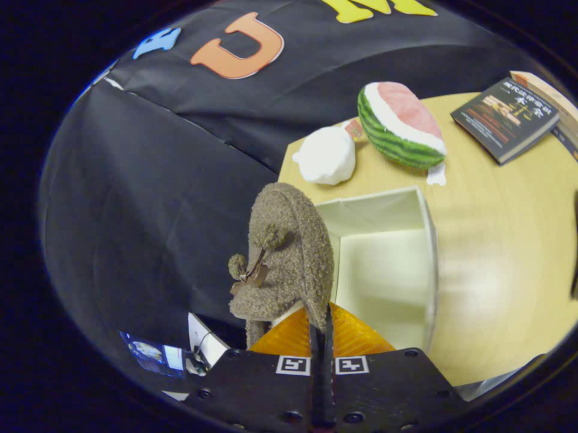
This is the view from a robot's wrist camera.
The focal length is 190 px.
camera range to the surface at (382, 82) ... 31.2 cm
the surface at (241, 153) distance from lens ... 90.4 cm
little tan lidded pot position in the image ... little tan lidded pot not visible
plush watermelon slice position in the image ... (401, 125)
